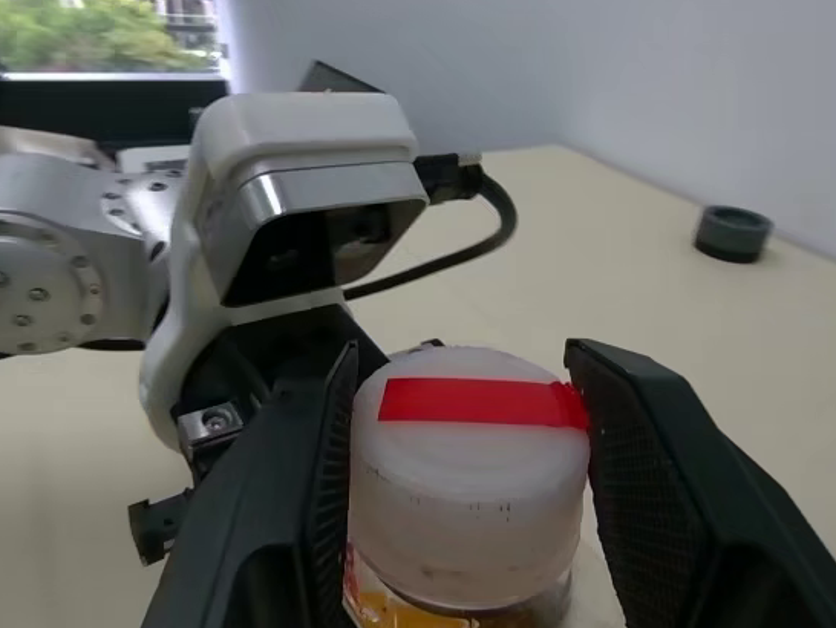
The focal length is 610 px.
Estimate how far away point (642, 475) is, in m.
0.072
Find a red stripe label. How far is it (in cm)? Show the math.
Pixel: (414, 400)
Edge pixels: (384, 398), (584, 406)
Span in the image = √((584 - 384)² + (406 - 398)²) = 200 px
Real span ≈ 3.2 cm
Depth = focal length · real span / span in the image = 610 · 3.2 / 200 = 9.8 cm
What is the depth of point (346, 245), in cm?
13.9
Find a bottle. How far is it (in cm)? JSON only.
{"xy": [472, 443], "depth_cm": 9.0}
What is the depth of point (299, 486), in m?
0.064
